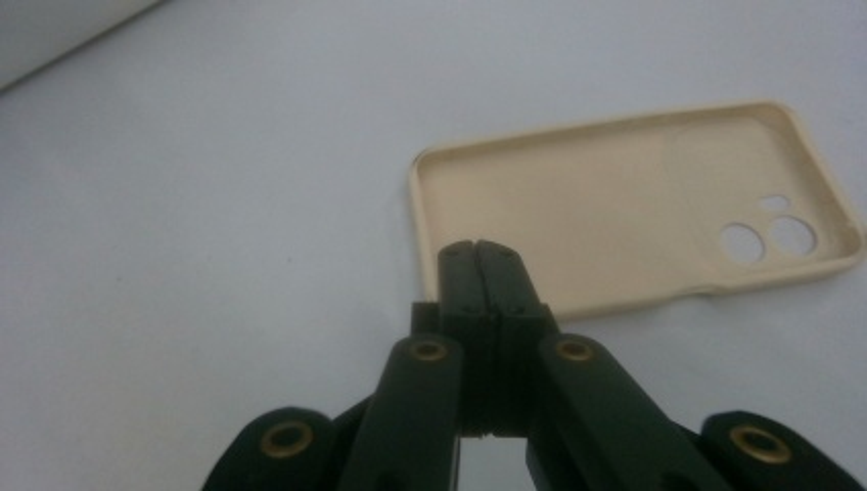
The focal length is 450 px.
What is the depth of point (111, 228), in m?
0.193
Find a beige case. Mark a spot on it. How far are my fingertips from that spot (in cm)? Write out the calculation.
Where the fingertips would meet: at (468, 271), depth ≈ 11.2 cm
Beige case: at (651, 209), depth ≈ 18.4 cm
Ahead = object depth - fingertip depth = 18.4 - 11.2 = 7.2 cm
Right of the fingertips ≈ 8.2 cm
Down from the fingertips ≈ -2.1 cm
Total distance = sqrt(ahead^2 + right^2 + down^2) = sqrt(7.2^2 + 8.2^2 + (-2.1)^2) = 11.1 cm
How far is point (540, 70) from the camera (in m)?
0.218
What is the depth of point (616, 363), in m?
0.067
